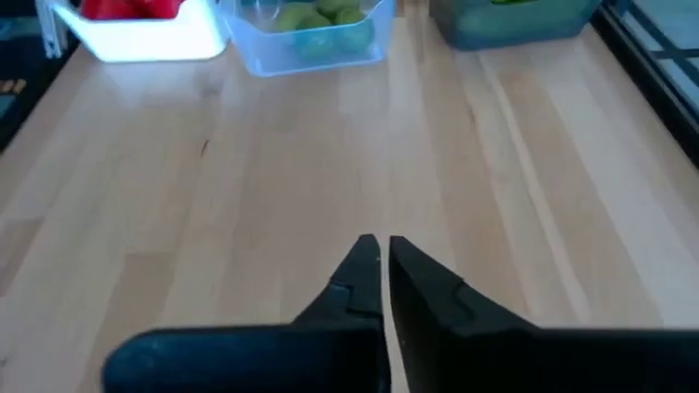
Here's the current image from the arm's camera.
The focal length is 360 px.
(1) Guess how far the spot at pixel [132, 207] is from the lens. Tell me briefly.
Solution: Close to 34 centimeters.
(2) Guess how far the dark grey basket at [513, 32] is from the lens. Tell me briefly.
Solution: Close to 43 centimeters.
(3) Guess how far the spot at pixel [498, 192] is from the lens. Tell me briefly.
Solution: Close to 33 centimeters.
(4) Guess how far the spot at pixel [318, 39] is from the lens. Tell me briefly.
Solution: Close to 41 centimeters.
